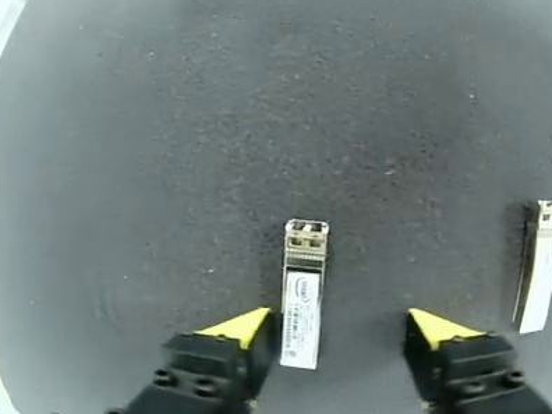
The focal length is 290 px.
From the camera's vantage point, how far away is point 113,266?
0.409ft

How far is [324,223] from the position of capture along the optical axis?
0.324 feet

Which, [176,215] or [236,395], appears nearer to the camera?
[236,395]

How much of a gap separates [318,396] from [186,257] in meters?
0.079

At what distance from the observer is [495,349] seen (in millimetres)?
58

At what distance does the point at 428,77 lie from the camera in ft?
0.315

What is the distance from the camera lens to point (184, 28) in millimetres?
119

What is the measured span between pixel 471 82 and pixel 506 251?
0.071m

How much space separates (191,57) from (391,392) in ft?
0.552

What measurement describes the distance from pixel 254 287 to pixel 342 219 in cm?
4.2

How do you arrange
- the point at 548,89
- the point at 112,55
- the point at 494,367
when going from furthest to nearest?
the point at 112,55
the point at 548,89
the point at 494,367

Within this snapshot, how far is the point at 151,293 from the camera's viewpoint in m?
0.120

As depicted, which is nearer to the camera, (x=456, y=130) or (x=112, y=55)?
(x=456, y=130)

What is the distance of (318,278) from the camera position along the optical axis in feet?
0.319

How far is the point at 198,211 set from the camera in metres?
0.115

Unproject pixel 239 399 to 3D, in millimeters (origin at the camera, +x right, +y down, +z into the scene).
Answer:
(-14, 55, 72)

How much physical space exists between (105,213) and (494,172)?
173 mm

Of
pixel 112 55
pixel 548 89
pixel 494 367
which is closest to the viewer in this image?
pixel 494 367

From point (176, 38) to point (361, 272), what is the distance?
5.28 inches

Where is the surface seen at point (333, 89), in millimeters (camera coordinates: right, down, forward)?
(21, -45, 104)

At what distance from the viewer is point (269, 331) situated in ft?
0.337

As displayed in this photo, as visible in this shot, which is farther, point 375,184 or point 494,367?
point 375,184

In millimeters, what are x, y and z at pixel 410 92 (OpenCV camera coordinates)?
(50, -44, 98)
